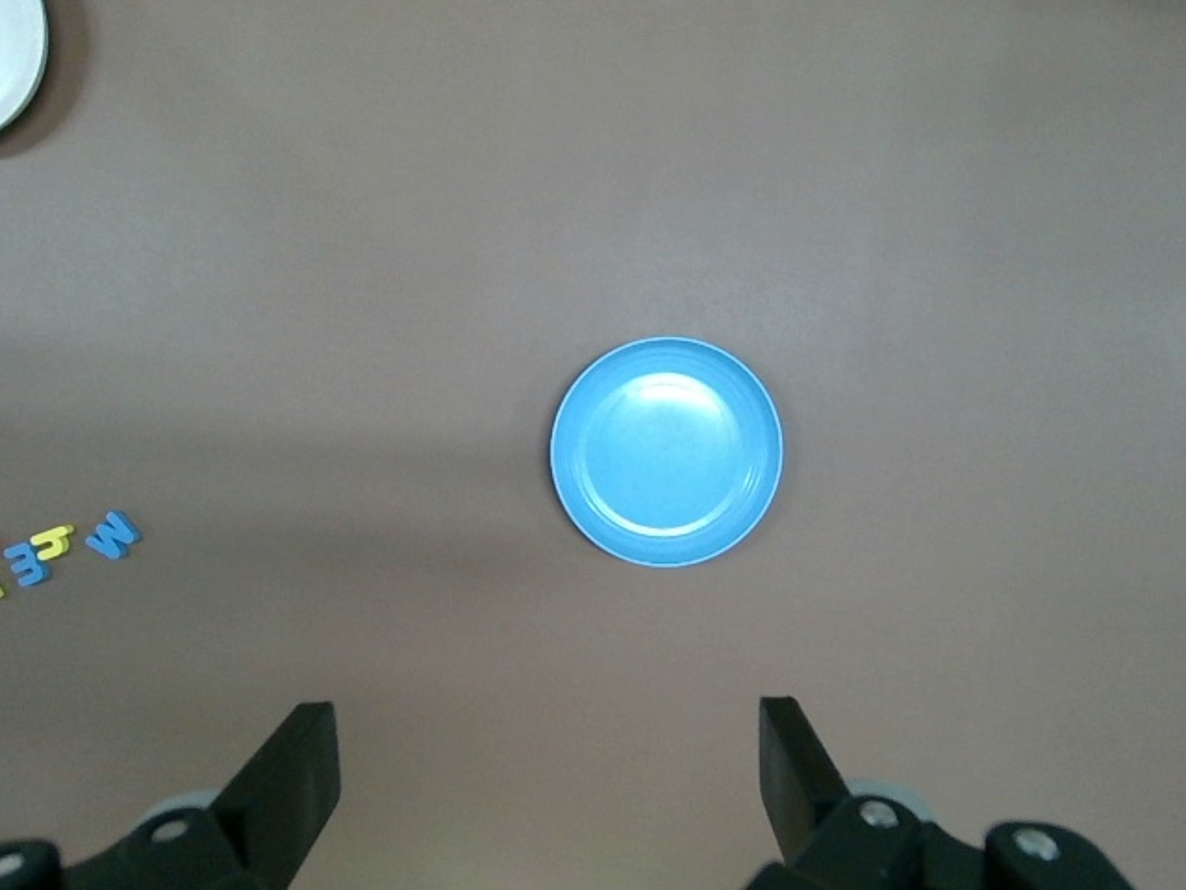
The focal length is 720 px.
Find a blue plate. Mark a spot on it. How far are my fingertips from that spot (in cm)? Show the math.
Where the fingertips would meet: at (549, 709), depth: about 16.4 cm
Blue plate: at (668, 449), depth: about 62.7 cm
Forward = object depth - fingertip depth = 62.7 - 16.4 = 46.3 cm
Right of the fingertips: about 7.3 cm
Down from the fingertips: about -5.8 cm
Straight-line distance = sqrt(forward^2 + right^2 + down^2) = sqrt(46.3^2 + 7.3^2 + (-5.8)^2) = 47.2 cm
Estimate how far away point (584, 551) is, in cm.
64.0
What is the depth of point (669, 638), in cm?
65.0
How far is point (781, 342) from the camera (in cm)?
62.2
